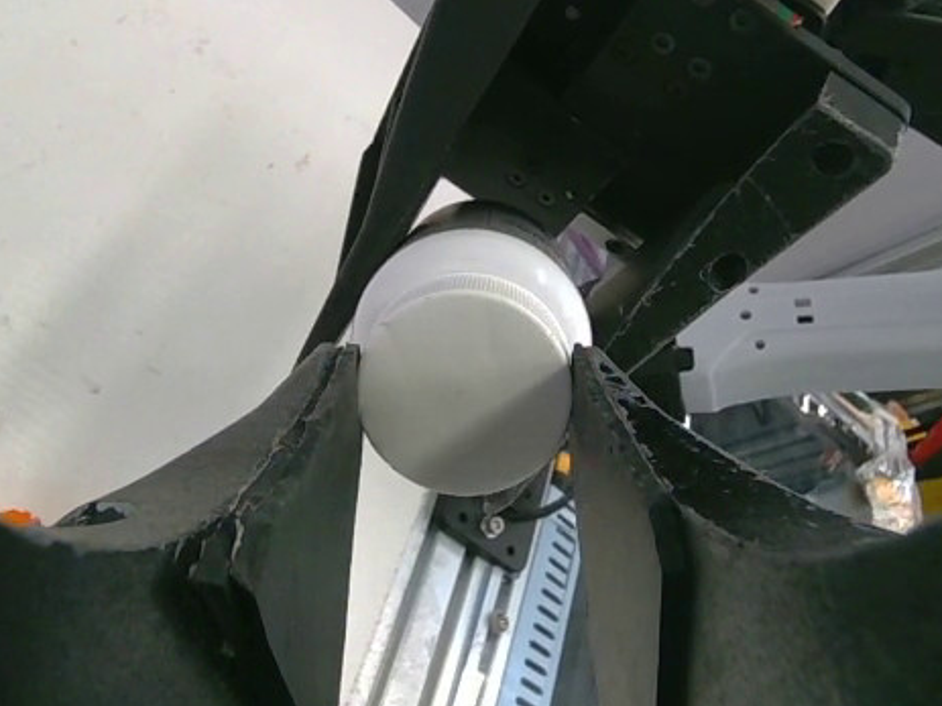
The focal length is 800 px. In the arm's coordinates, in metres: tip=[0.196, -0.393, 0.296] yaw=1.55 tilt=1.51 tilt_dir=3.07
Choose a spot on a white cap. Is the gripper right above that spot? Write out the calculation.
White cap: at (471, 324)
Going straight down, the gripper lands at: (469, 362)
Error right in the image ≈ -0.008 m
Error up in the image ≈ 0.001 m
Image right, in the arm's axes = (cos(yaw), sin(yaw)) = (cos(1.55), sin(1.55)) = (0.021, 1.000)
Image up, in the arm's axes = (-sin(yaw), cos(yaw)) = (-1.000, 0.021)
Move = error right × image right + error up × image up = -0.008 × (0.021, 1.000) + 0.001 × (-1.000, 0.021) = (-0.001, -0.008) m
Target = tip + move = (0.196, -0.393) + (-0.001, -0.008) = (0.195, -0.401) m
Length of the move = √((-0.001)² + (-0.008)²) = 0.008 m
Lined up (within 0.02 m)? 0.008 < 0.02, so yes
